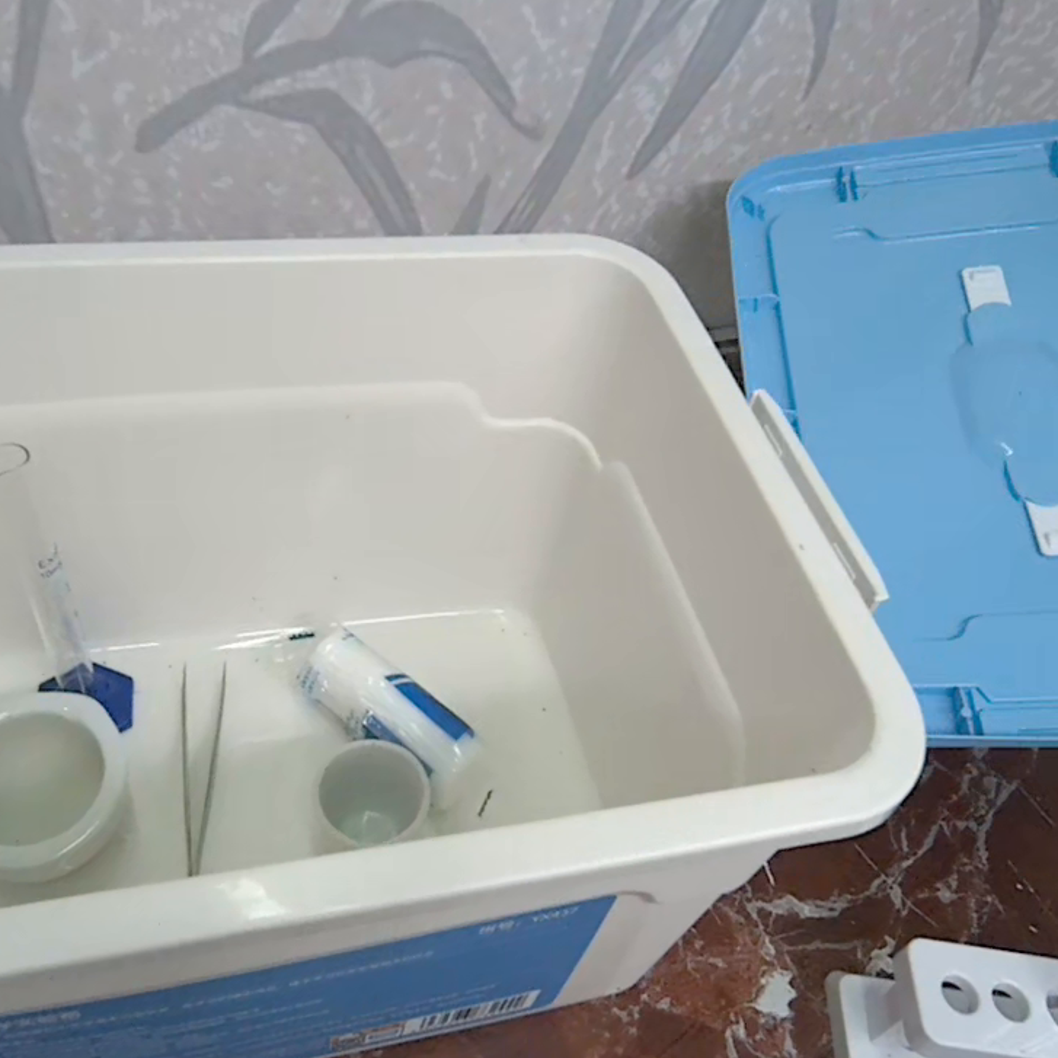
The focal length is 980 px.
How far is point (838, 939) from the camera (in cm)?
40.7
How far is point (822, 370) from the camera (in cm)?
47.2
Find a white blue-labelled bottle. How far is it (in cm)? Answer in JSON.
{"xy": [392, 710], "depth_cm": 40.7}
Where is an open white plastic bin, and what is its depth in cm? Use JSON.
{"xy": [724, 561], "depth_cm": 31.4}
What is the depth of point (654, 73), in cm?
54.0
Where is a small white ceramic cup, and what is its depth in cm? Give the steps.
Pixel: (374, 795)
Opposite edges: (327, 825), (417, 760)
Size in the image = sqrt((417 - 327)**2 + (825 - 760)**2) = 111 px
Real size ~ 4.6 cm
Depth = focal length * real size / size in the image = 980 * 4.6 / 111 = 40.6 cm
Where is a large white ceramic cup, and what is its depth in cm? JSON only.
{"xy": [28, 786], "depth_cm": 37.6}
